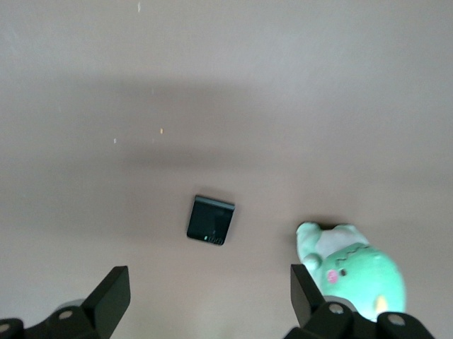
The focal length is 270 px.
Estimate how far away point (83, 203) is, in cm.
49.3
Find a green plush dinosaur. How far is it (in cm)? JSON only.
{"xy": [353, 272], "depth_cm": 33.9}
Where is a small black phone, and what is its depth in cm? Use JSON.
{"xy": [210, 219], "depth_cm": 48.4}
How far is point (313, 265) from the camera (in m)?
0.408
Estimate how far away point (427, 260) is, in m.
0.507
